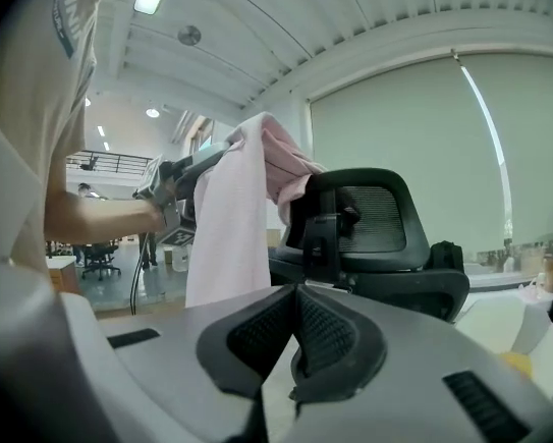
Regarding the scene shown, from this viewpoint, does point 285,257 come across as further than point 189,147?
No

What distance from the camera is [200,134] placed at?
532.9 cm

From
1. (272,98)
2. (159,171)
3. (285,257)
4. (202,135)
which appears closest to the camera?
(159,171)

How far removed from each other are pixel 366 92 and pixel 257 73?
1.365m

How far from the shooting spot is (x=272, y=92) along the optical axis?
1673 millimetres

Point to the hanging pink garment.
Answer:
[228, 233]

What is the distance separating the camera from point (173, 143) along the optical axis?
6088 mm

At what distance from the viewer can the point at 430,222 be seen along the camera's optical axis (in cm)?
87.5

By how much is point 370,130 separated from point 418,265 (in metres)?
1.494

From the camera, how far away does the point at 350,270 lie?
242 millimetres

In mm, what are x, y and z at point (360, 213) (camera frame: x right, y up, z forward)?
(152, 13, 257)

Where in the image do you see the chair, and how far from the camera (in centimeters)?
(376, 227), 24.8 centimeters

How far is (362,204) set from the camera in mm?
253

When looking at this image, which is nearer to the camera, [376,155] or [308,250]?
[308,250]

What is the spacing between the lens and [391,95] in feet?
3.081

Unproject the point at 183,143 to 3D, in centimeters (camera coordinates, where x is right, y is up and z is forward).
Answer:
(-433.2, 346.8, 610.6)

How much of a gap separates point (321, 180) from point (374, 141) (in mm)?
1372

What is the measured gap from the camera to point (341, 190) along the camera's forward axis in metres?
0.259

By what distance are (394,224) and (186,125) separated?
7423 mm
